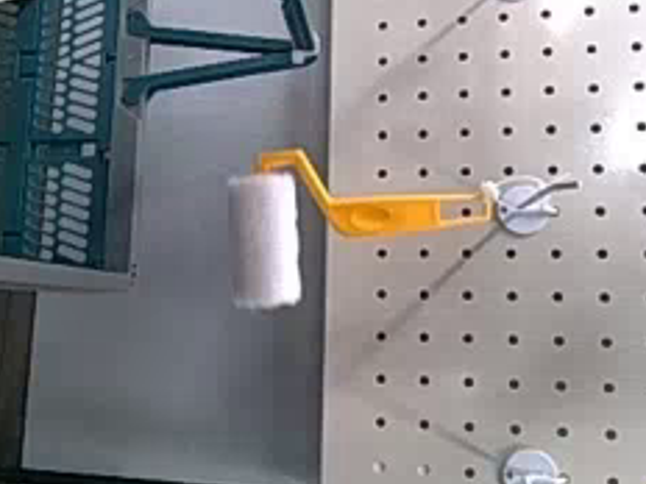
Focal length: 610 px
How far is point (505, 190) from me, looking through this camera? Roughly 42.5cm from the viewpoint.
Find the distance between point (115, 4) and the camera. The camera is 37.9cm from point (115, 4).
Depth estimate for point (151, 326), please. About 48.7cm from the camera.
distance camera point (343, 321) Roughly 42.7cm.
Measure point (569, 246) to point (151, 326), straight line. Close to 32.0cm.
Point (424, 254) — depth? Point (424, 254) sits about 43.0cm away.
What's the range from the camera to point (613, 374)? Roughly 40.1cm from the viewpoint.
how far apart point (115, 4) and point (505, 190) Roughly 28.9cm in a straight line.
